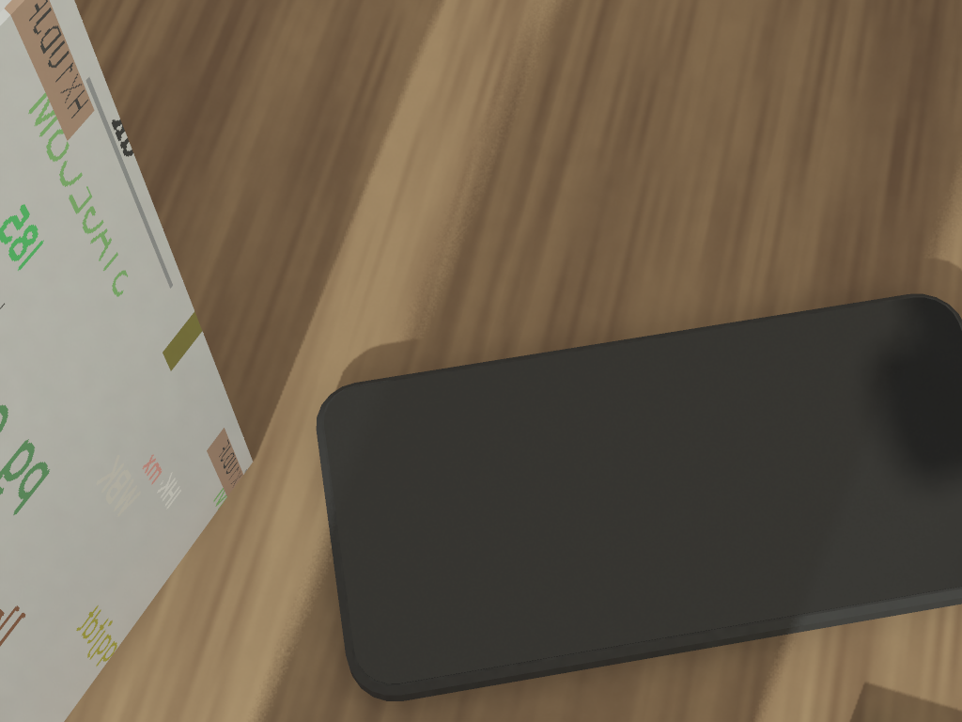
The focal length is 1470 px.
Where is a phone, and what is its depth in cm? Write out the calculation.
Location: (645, 495)
Edges: (630, 338), (680, 653)
Size in pixels = √((680 - 630)² + (653 - 338)²) = 319 px
Actual size ≈ 7.4 cm
Depth = focal length × actual size / size in pixels = 1470 × 7.4 / 319 = 34.1 cm
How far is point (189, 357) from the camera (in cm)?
28.2
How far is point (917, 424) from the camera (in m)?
0.330
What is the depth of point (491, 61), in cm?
39.0
